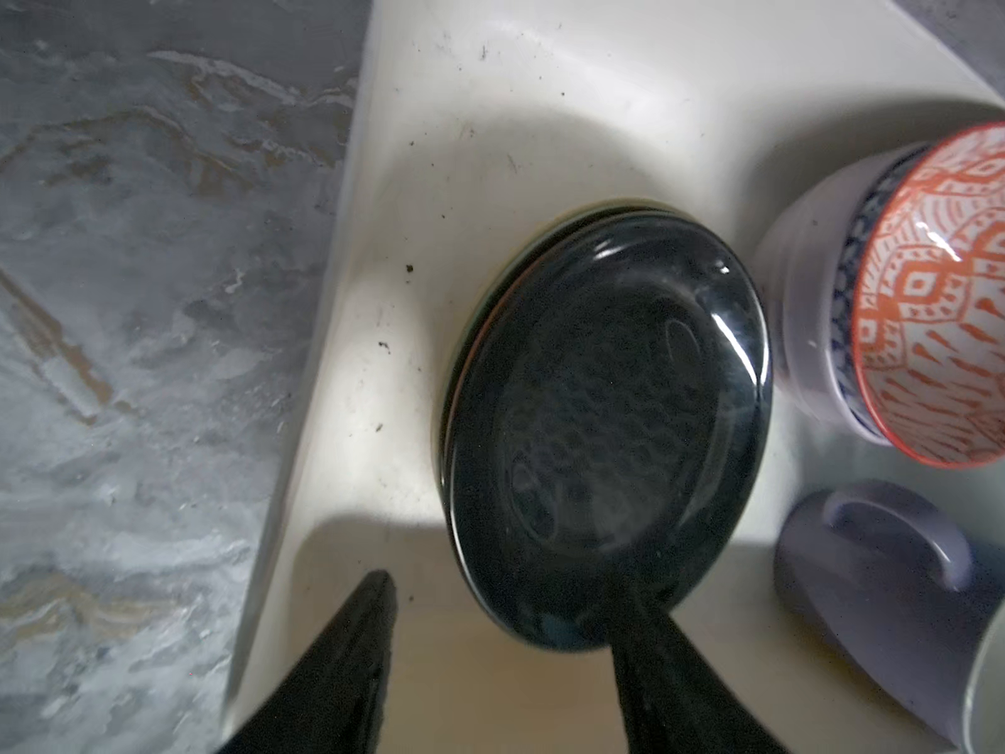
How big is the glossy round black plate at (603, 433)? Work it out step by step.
Real size ≈ 14.2 cm
Opposite edges: (545, 646), (663, 210)
Size in the image = √((663 − 545)² + (646 − 210)²) = 452 px
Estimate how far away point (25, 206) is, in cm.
12.3
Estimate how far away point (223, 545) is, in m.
0.15
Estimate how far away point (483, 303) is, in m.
0.13
